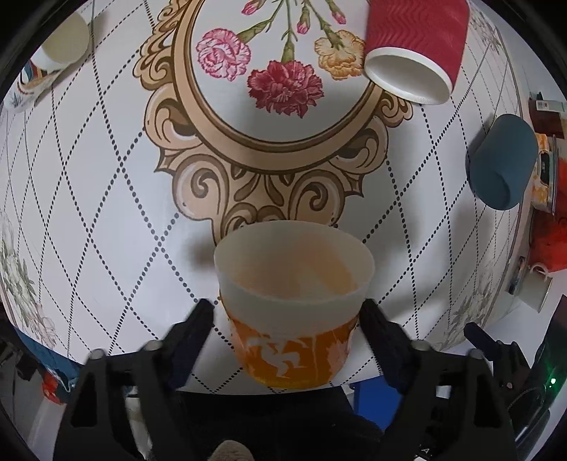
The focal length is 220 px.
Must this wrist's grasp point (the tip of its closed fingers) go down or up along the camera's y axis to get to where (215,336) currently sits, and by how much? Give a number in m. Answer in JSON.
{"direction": "down", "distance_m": 0.042}

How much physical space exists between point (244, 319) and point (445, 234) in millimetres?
197

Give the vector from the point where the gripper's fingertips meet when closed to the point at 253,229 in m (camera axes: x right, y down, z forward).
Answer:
(-0.020, -0.042, 0.002)

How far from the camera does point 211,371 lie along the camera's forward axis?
168mm

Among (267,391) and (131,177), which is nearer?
(131,177)

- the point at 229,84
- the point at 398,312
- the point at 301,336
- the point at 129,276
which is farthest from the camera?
the point at 398,312

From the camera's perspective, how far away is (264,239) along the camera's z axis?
4.89 inches

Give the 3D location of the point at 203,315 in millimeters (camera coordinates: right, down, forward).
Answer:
(-41, 37, 99)

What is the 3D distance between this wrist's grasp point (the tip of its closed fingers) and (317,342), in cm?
5.1

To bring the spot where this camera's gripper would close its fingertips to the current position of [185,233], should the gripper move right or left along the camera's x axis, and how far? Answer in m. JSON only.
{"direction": "left", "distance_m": 0.065}

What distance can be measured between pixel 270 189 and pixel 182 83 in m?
0.10

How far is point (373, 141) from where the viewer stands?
0.13 metres

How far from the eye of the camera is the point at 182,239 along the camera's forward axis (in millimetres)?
132

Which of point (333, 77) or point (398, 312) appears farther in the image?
point (398, 312)

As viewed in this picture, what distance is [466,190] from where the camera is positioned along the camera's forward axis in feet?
0.53

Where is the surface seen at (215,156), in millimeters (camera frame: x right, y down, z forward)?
(-43, -52, 121)

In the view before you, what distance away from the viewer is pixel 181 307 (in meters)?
0.15

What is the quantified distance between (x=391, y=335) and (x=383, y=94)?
0.525 feet

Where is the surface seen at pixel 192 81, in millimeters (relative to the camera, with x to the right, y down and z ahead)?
(-60, -104, 103)

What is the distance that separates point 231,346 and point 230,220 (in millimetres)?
105

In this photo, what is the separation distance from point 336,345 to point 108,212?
16.6 cm

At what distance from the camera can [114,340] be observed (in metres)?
0.14

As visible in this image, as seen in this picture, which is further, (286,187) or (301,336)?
(286,187)

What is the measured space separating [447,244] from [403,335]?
0.15 meters

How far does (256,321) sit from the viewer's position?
82mm

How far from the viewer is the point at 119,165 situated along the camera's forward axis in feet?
0.36

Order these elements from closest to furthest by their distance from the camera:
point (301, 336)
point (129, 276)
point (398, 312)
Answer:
point (301, 336), point (129, 276), point (398, 312)
